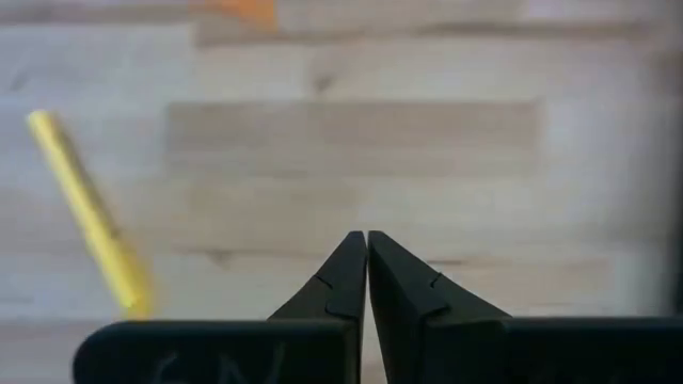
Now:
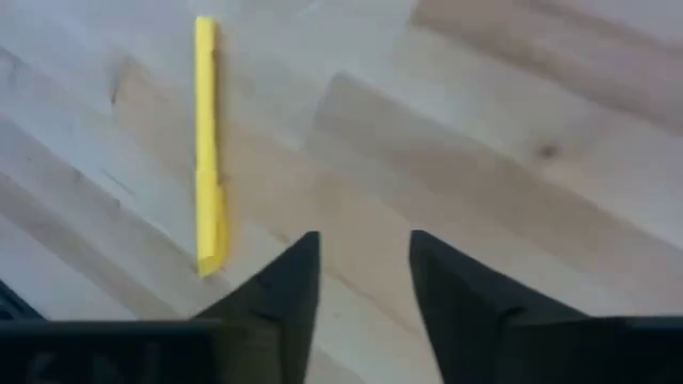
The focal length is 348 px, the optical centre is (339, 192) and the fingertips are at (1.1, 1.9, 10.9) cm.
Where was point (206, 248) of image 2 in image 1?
[127, 297]
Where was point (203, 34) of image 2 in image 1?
[41, 124]
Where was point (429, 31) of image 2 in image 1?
[213, 46]
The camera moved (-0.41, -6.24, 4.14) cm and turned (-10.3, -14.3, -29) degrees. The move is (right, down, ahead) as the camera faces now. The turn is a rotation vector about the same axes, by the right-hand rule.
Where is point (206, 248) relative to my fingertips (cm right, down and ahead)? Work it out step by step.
Match in image 1: (127, 297)
Lens distortion: small
Corrected for the turn = (127, 297) rotated by (10.3, 14.3, 29) degrees = (225, 145)
Parallax in y = 145 - 248 = -103 px
Pixels from centre = 145 - 192 = -47 px
Depth = (focal length * move down - pixels from centre * move ahead) / parallax = (348 * (-6.24) - (-47) * 4.14) / (-103) = (-2171.52 - (-194.58)) / (-103) = -1976.94 / (-103) = 19.2 cm
Right of the camera = (x - centre x) * depth / focal length = (206 - 339) * 19.2 / 348 = -7.3 cm
Down from the camera = (y - centre y) * depth / focal length = (248 - 192) * 19.2 / 348 = 3.1 cm
From the fingertips = (right, down, depth) - fingertips = (-7.3, 3.1, 19.2) - (1.1, 1.9, 10.9) = (-8.4, 1.2, 8.3) cm
If I closed now, would that point be between the fingertips? no
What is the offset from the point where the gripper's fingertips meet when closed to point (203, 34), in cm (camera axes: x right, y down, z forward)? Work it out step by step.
Match in image 1: (41, 124)
Lens distortion: small
Corrected for the turn = (41, 124) rotated by (10.3, 14.3, 29) degrees = (224, -36)
Parallax in y = -36 - 34 = -70 px
Pixels from centre = -36 - 192 = -228 px
Depth = (focal length * move down - pixels from centre * move ahead) / parallax = (348 * (-6.24) - (-228) * 4.14) / (-70) = (-2171.52 - (-943.92)) / (-70) = -1227.6 / (-70) = 17.5 cm
Right of the camera ≈ -7.0 cm
Down from the camera ≈ -8.1 cm
From the fingertips = (right, down, depth) - fingertips = (-7.0, -8.1, 17.5) - (1.1, 1.9, 10.9) = (-8.1, -10.0, 6.6) cm
If I closed now, would that point be between the fingertips? no
